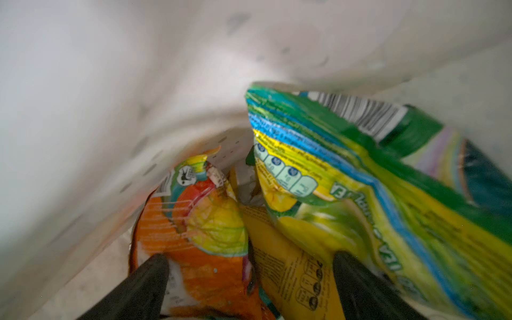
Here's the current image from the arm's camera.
does the gripper's pointing line pass within 1.3 inches of the green packet at <347, 199>
True or false?
Answer: false
